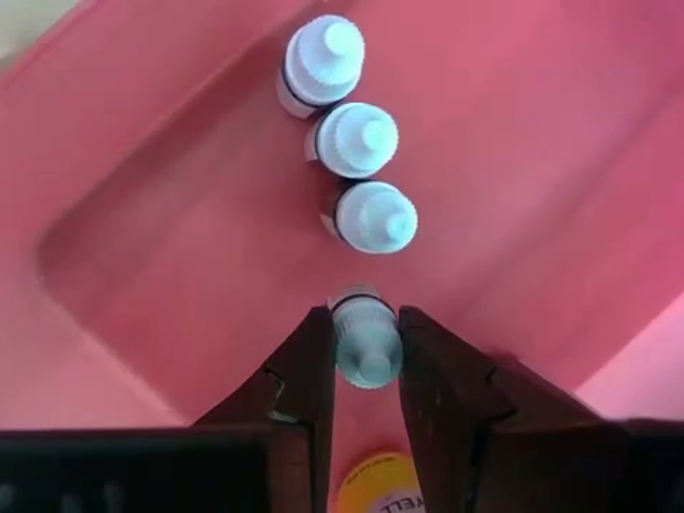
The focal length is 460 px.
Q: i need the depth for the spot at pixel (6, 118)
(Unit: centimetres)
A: 12.2 cm.
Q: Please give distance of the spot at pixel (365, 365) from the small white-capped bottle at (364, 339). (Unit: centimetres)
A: 0.5 cm.
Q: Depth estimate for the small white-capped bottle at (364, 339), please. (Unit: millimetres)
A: 95 mm.
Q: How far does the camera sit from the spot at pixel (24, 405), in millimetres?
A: 137 mm.
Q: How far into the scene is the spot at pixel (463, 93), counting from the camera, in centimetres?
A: 14.9 cm.
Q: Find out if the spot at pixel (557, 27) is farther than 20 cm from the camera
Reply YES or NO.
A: NO.
